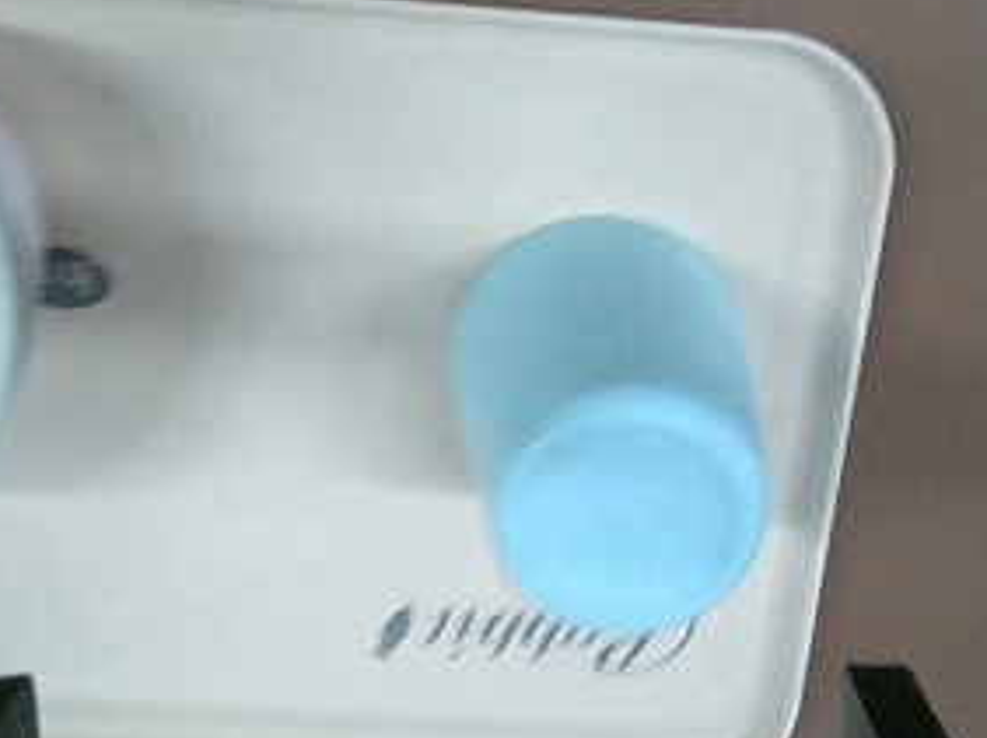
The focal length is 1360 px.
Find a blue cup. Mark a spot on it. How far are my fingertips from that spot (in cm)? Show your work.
Where the fingertips would meet: pixel (447, 695), depth ~ 16.4 cm
Blue cup: pixel (610, 407), depth ~ 25.8 cm
Forward = object depth - fingertip depth = 25.8 - 16.4 = 9.4 cm
Right of the fingertips ~ 2.5 cm
Down from the fingertips ~ -2.0 cm
Distance = sqrt(forward**2 + right**2 + down**2) = sqrt(9.4**2 + 2.5**2 + (-2.0)**2) = 9.9 cm
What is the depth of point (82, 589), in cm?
35.7
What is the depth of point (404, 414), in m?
0.347
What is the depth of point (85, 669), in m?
0.363
